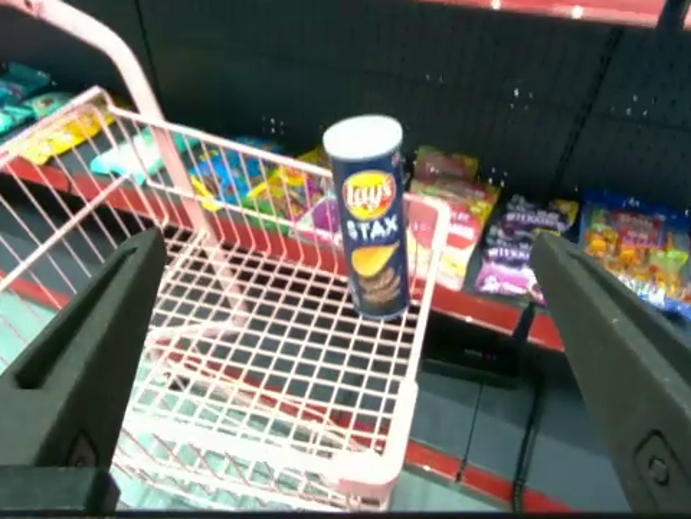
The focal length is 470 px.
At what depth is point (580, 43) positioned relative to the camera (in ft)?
2.307

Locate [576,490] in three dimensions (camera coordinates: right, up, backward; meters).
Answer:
(0.430, -0.432, -0.891)

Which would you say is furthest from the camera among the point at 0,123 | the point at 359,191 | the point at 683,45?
the point at 0,123

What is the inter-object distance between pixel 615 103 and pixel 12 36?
131.2cm

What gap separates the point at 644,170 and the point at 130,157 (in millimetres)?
912

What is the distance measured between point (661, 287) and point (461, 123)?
400mm

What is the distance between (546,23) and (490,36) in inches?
3.07

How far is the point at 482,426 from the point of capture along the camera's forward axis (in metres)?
0.967

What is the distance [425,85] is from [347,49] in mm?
149

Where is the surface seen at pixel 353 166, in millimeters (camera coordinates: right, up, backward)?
(7, 78, -401)

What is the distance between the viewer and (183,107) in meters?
1.024

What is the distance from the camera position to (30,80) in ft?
3.709

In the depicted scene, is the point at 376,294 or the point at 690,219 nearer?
the point at 376,294

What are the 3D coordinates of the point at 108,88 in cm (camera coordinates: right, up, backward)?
(-56.3, 40.6, -108.9)

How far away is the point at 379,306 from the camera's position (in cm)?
50.2

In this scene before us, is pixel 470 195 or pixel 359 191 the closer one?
pixel 359 191

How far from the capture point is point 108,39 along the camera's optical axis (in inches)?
20.96

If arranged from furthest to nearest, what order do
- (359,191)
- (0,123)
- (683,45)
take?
(0,123) → (683,45) → (359,191)

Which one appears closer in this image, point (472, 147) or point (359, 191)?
point (359, 191)

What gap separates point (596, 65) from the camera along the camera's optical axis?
71.5 cm

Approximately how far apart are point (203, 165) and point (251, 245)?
210 millimetres

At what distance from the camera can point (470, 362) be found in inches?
40.55

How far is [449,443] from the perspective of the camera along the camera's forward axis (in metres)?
0.941
